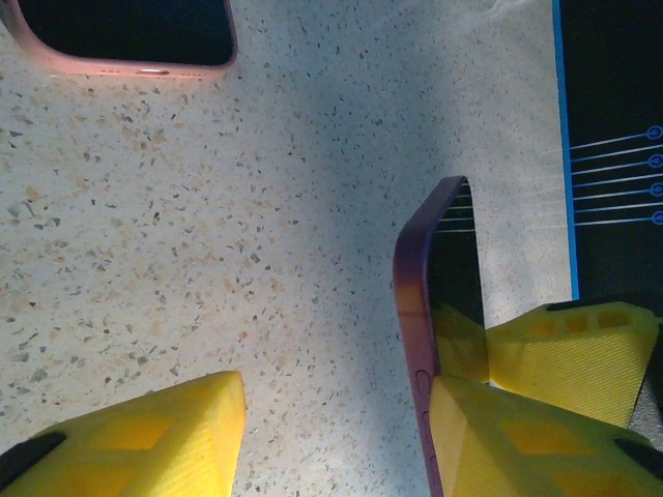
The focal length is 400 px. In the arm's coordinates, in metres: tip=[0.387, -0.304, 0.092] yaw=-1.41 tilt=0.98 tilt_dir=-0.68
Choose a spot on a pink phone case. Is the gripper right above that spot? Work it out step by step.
Pink phone case: at (65, 62)
Where the gripper would land: (177, 358)
Offset right in the picture ≈ -0.044 m
Offset up in the picture ≈ 0.091 m
Picture right, in the arm's axes = (cos(yaw), sin(yaw)) = (cos(-1.41), sin(-1.41)) = (0.160, -0.987)
Picture up, in the arm's axes = (-sin(yaw), cos(yaw)) = (0.987, 0.160)
Move = offset right × picture right + offset up × picture up = -0.044 × (0.160, -0.987) + 0.091 × (0.987, 0.160) = (0.083, 0.058) m
Goal = tip + move = (0.387, -0.304) + (0.083, 0.058) = (0.470, -0.246) m
Distance to move = √(0.083² + 0.058²) = 0.101 m
Lined up (within 0.02 m)? 0.101 ≥ 0.02, so no
